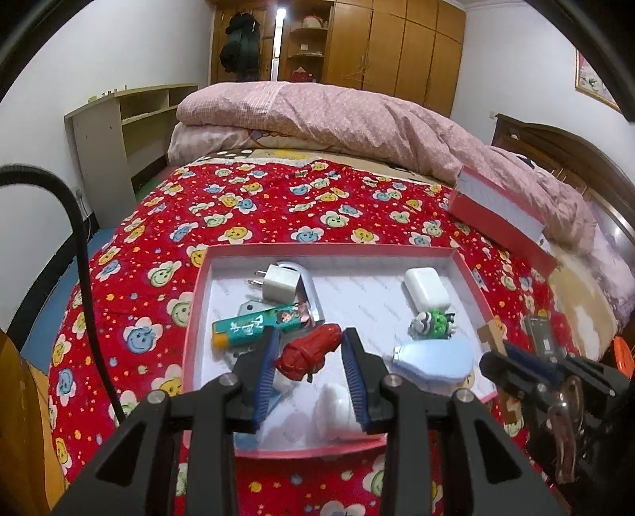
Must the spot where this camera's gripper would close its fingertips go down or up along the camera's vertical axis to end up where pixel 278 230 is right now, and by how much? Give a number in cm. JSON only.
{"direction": "up", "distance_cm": 8.5}

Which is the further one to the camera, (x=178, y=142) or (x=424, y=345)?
(x=178, y=142)

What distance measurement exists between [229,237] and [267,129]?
0.490 metres

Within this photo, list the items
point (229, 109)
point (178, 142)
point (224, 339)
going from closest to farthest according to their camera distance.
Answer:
point (224, 339)
point (229, 109)
point (178, 142)

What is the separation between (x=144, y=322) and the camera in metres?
0.185

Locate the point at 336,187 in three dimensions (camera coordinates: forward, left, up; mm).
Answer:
(427, -54, 154)

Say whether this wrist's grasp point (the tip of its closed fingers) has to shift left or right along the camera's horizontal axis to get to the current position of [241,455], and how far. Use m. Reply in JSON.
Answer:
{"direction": "left", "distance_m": 0.038}

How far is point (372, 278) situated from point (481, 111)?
2.859 meters

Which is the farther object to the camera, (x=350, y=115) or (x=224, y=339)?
(x=350, y=115)

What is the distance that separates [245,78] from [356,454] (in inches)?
126.70

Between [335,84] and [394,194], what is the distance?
98.67 inches

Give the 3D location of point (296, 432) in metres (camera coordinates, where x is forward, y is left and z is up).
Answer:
(0.148, 0.008, -0.116)

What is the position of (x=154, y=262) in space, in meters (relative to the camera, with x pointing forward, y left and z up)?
(0.236, 0.172, 0.011)

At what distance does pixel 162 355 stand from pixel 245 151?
0.596 metres

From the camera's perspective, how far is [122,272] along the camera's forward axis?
0.217m

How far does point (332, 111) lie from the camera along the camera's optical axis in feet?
2.010

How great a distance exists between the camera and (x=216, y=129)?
60.0 cm

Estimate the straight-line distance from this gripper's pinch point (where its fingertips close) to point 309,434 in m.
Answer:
0.085

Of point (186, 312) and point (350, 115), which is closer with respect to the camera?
point (186, 312)

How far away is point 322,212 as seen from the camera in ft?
1.069

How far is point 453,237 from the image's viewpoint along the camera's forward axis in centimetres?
34.5

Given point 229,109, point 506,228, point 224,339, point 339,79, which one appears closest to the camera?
point 224,339

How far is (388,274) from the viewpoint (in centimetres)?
25.8

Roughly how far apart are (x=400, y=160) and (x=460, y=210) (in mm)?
344

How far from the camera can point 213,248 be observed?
0.214 m

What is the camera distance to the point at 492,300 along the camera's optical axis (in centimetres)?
25.3

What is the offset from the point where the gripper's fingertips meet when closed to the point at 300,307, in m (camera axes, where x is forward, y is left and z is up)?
(0.057, 0.005, 0.007)
